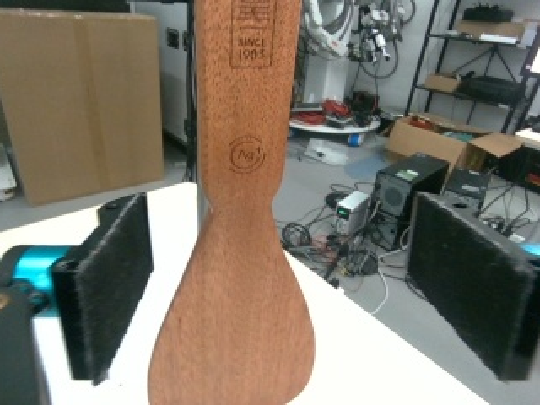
Q1. If I'm looking through this camera, how far away is the point at (375,149)?
A1. 290 cm

Q2. Could you tell me how far apart the point at (166,145) and the point at (88,56) really are?
A2. 102 cm

Q3. Check whether the distance from the camera to the point at (326,179) is below 410 cm.
A3. yes

Q4. Does the camera see the point at (88,56) at a greater distance than the point at (124,370)?
A4. yes

Q5. Depth estimate for the point at (454,110), please.
A5. 285 cm

Q6. How much distance separates the camera from the point at (166,145)?
A6. 265 cm

Q7. Depth of the point at (169,34) from the viewer?
A7. 220 cm

